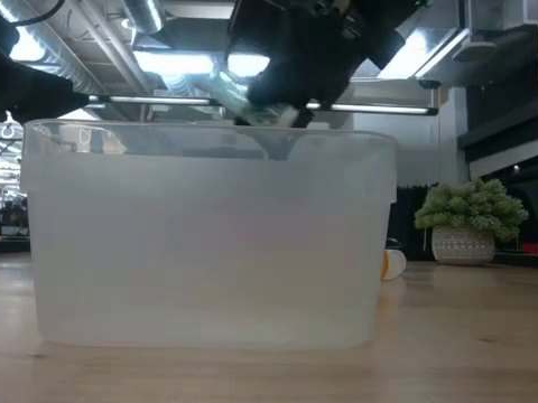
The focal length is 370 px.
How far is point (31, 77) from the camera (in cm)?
35.9
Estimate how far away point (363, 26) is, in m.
0.310
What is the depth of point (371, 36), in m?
0.321
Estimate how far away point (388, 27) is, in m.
0.351
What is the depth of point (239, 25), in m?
0.307
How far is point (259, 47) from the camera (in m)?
0.318
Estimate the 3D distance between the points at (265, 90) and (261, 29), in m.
0.102
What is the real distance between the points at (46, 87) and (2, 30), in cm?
10.3
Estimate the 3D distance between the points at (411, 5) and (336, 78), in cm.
16.1
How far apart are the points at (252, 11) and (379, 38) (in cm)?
12.6
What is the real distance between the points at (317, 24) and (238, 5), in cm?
8.2
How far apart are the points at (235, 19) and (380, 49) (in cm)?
15.4
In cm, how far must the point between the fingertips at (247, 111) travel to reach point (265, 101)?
1.5
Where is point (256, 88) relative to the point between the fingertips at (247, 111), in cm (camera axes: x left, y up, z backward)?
-0.6, 1.2, 0.9
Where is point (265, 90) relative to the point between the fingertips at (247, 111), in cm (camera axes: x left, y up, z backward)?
-1.2, 1.1, 0.8
